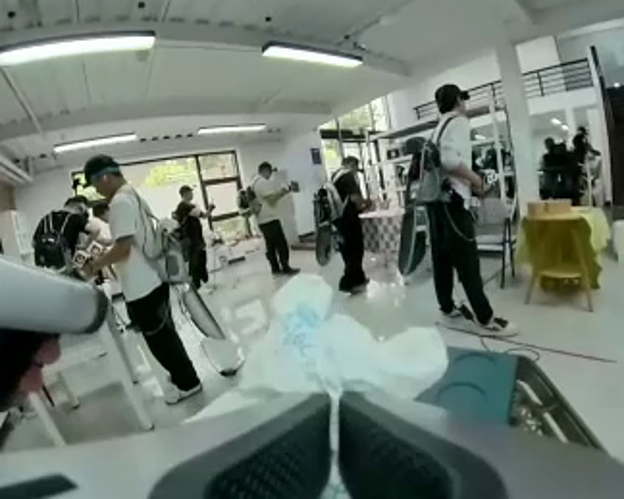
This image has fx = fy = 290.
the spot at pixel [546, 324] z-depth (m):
1.61
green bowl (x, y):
not in this picture
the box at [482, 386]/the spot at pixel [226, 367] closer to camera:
box at [482, 386]
